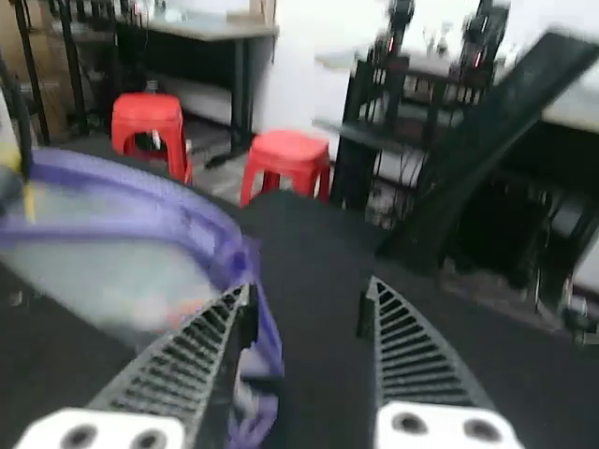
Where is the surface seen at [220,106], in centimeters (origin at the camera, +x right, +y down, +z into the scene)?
(-46.2, -70.3, 263.6)

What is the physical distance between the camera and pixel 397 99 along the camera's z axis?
1208mm

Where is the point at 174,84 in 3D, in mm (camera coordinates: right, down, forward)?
(-775, -868, 2741)

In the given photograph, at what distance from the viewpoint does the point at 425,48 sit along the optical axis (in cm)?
134.6

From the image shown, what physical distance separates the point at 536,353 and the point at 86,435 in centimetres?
39.1

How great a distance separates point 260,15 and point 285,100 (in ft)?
1.51

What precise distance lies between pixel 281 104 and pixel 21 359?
7.556 feet

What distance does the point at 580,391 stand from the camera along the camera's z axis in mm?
336

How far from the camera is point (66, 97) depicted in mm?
2336

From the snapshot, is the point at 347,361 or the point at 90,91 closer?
the point at 347,361

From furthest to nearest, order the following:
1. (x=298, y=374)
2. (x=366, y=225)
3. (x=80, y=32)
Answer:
(x=80, y=32)
(x=366, y=225)
(x=298, y=374)

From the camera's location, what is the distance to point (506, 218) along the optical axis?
1.44 metres

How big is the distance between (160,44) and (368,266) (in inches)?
97.01

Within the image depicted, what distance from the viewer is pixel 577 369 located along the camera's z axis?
355 mm

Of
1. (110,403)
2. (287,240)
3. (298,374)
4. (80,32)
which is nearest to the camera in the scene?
(110,403)

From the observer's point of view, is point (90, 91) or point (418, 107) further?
point (90, 91)

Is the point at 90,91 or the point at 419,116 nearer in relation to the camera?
the point at 419,116

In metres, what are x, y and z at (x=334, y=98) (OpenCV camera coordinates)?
(0.215, -0.649, 2.281)

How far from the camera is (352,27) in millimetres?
2083

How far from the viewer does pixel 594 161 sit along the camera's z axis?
1244 millimetres

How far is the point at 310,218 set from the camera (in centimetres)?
105.2

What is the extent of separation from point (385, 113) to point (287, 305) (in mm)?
984

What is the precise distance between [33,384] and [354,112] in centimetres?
112.1
